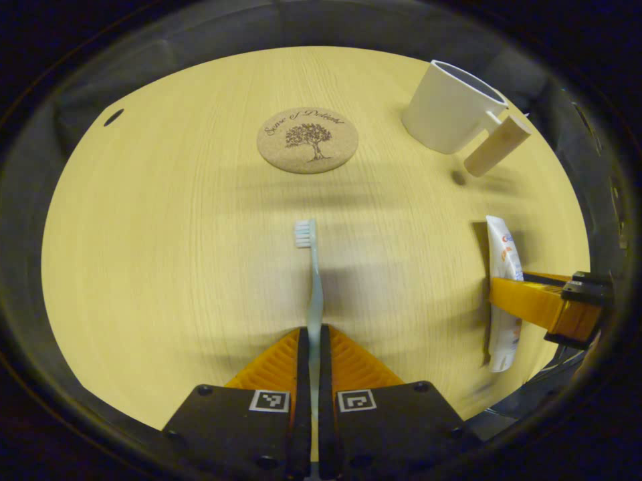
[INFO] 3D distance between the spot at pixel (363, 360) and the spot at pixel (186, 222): 178 mm
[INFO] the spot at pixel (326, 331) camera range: 133 mm
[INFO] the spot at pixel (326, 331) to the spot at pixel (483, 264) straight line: 164 mm
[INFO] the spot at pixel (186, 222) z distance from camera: 157 mm
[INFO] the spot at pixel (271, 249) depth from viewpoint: 156 mm
